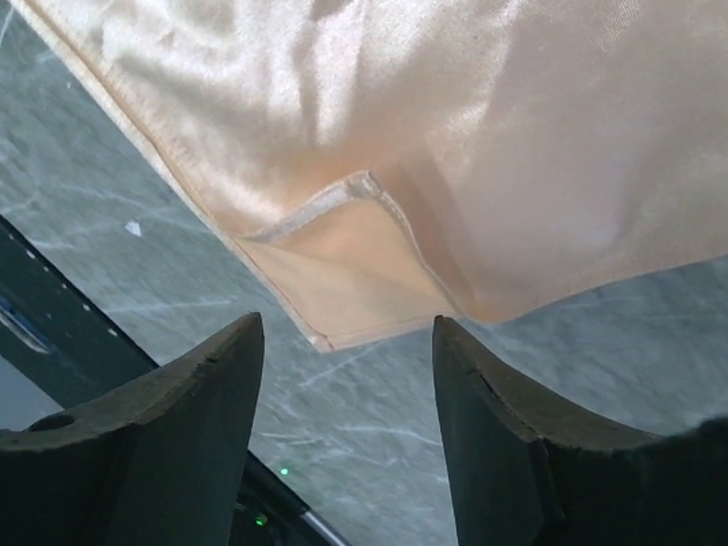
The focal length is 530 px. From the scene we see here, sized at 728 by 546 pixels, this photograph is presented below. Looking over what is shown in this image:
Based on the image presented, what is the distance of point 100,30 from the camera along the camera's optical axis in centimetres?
19.7

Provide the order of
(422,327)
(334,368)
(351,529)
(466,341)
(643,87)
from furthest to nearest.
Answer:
(351,529)
(334,368)
(422,327)
(643,87)
(466,341)

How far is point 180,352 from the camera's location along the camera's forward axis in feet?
0.994

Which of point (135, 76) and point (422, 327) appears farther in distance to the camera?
point (422, 327)

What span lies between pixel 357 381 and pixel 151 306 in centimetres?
11.9

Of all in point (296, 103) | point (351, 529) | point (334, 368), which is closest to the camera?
point (296, 103)

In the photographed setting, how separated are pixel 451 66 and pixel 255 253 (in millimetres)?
119

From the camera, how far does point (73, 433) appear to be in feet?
0.226

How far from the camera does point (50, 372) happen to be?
355mm

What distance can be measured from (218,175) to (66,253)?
4.81 inches

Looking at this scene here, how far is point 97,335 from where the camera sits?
0.318 m

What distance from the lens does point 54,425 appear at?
75 mm

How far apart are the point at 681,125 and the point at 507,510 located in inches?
5.34

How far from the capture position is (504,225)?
194 mm

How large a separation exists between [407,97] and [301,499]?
280 millimetres

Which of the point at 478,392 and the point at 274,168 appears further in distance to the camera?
the point at 274,168

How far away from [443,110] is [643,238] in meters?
0.081

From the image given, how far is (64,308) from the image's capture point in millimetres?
314

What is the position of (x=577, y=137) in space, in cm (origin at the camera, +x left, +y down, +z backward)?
(-6.8, -4.3, -16.8)

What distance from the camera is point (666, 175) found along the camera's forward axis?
6.53 inches

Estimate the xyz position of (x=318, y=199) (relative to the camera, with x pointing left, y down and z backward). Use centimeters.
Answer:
(1.7, -2.7, -19.4)

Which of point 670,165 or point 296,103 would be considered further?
point 296,103

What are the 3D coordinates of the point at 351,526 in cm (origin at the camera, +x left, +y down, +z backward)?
(0.8, 16.8, -35.3)
